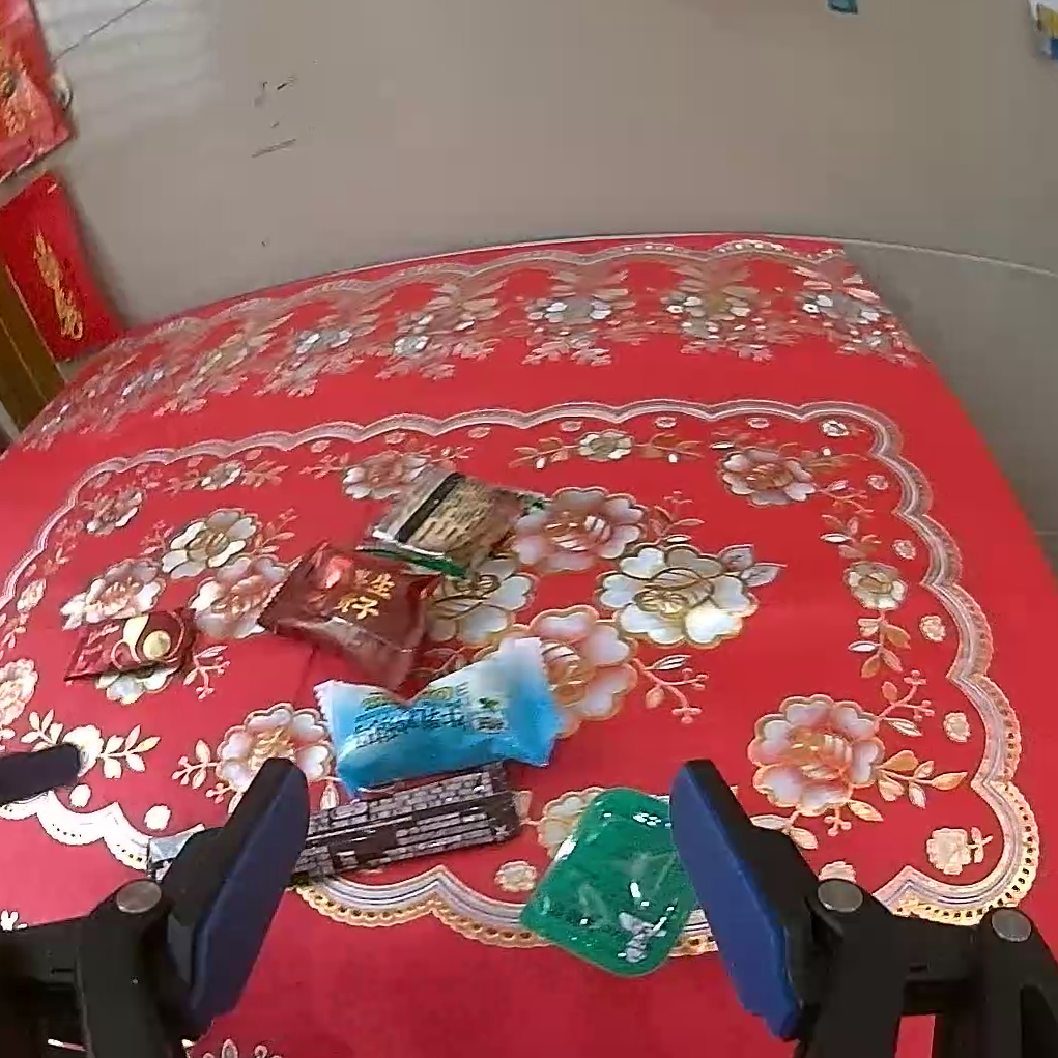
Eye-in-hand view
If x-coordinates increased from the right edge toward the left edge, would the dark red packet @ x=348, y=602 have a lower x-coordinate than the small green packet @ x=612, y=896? No.
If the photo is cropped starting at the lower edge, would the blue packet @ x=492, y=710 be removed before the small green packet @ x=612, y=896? No.
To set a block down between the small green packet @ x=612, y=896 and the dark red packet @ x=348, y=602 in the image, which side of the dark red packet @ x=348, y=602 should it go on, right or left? Right.
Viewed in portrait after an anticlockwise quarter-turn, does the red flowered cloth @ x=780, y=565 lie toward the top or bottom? Top.
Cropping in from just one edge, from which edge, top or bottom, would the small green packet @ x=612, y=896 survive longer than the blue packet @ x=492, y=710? Top.
